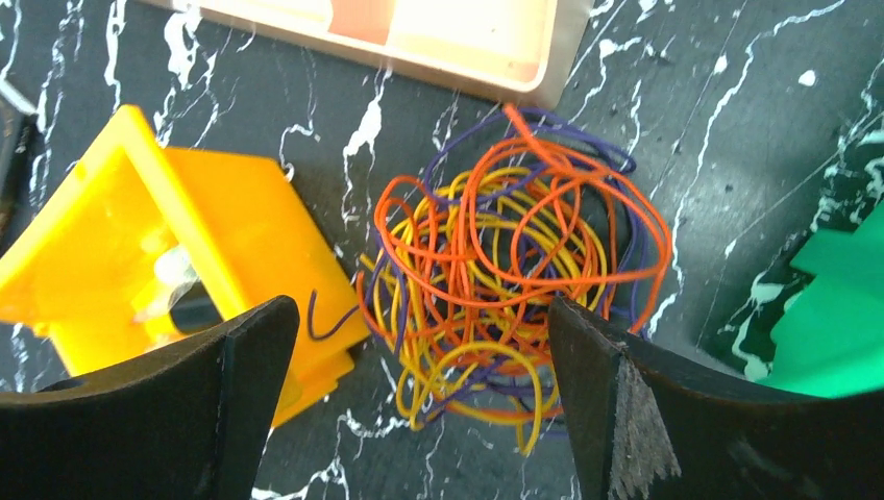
Input: how far forward along the approach axis is the yellow bin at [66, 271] relative to the finger tips
Answer in centimeters.
Output: ~5.0 cm
Input: How far to the left or right of where the gripper is pointing is the yellow bin in centimeters?
Output: 17.0 cm to the left
